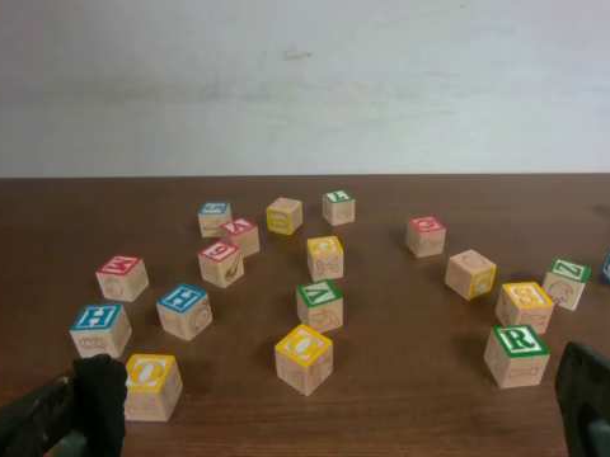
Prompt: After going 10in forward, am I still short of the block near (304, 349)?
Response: no

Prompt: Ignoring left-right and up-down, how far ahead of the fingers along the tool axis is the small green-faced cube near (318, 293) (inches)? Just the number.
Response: 8.3

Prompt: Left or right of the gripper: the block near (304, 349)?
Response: left

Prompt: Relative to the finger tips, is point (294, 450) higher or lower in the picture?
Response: lower

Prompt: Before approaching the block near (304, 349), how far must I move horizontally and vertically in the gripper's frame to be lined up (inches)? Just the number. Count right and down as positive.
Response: (-0.7, 5.1)

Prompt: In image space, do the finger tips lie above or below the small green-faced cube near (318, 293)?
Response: below

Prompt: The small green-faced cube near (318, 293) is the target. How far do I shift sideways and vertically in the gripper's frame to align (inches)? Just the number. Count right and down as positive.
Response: (-0.3, 4.9)

